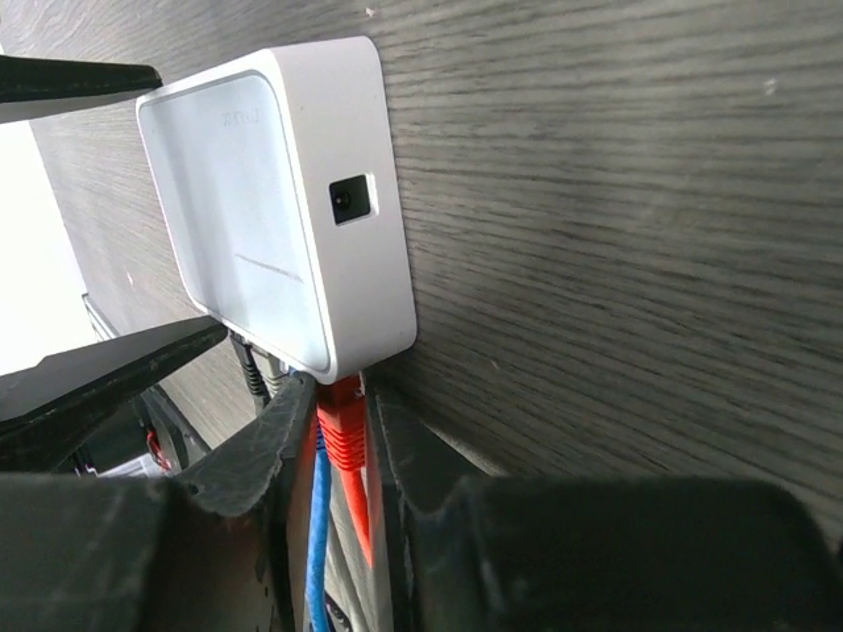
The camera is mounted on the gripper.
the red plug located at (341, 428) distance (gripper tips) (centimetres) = 1.2
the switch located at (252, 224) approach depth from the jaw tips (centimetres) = 1.6
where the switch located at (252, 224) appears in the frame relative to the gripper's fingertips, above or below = above
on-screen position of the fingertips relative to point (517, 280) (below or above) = below
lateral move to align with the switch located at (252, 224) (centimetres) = 2.0 left
